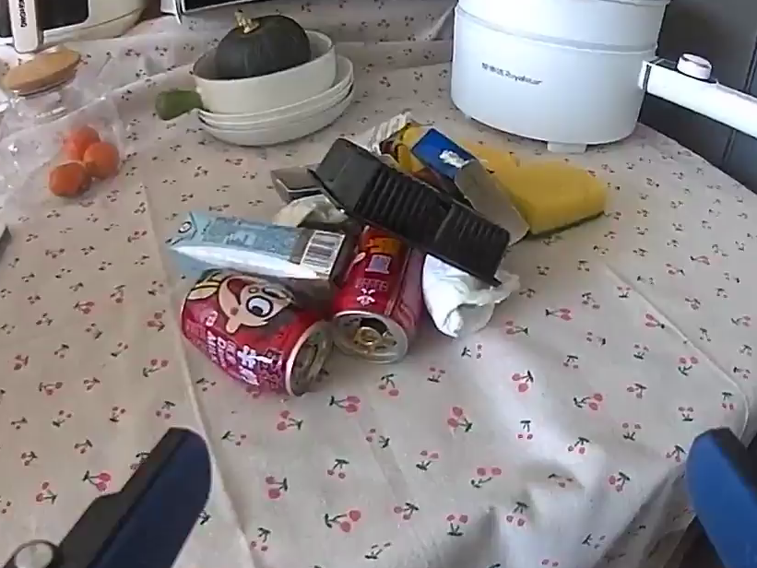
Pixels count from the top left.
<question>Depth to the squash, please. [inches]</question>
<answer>20.1 inches.</answer>
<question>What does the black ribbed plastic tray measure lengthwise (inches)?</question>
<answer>4.8 inches.</answer>
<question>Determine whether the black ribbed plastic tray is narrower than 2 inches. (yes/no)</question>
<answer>Yes.</answer>
